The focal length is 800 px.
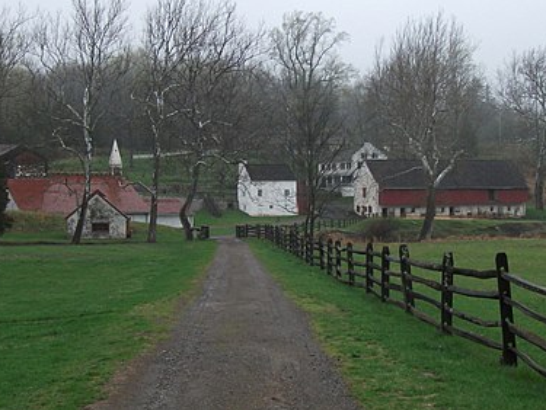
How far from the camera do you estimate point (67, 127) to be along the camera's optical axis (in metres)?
55.7

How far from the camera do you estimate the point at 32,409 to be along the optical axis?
901 centimetres

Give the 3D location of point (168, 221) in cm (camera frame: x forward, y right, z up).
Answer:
(7297, -954, -151)

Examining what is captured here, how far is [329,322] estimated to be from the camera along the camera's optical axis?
1485cm

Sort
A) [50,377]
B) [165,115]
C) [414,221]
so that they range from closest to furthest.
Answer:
1. [50,377]
2. [165,115]
3. [414,221]

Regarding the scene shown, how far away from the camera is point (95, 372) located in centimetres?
1071

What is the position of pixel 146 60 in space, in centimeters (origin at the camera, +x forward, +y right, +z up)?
(5575, -884, 1015)

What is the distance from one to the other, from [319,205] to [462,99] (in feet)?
48.6

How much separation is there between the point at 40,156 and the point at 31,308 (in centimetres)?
6438

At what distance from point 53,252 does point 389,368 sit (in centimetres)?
3330

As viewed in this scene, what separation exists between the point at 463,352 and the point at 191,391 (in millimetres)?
4194

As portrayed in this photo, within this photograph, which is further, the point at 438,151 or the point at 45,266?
the point at 438,151

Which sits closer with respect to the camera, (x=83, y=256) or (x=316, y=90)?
(x=83, y=256)

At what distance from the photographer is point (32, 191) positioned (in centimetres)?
6671

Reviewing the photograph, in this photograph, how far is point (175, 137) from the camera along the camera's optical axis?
184 feet

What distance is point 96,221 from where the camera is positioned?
59.9m

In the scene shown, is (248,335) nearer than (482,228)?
Yes

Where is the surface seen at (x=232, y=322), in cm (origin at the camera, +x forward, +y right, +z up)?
(1509, -76, -221)

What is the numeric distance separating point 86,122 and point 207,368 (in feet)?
135

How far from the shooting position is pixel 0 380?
10.7m

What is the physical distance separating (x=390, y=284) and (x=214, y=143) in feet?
128

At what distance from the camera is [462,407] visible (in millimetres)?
8159

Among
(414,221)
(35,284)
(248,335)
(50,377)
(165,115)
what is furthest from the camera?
(414,221)
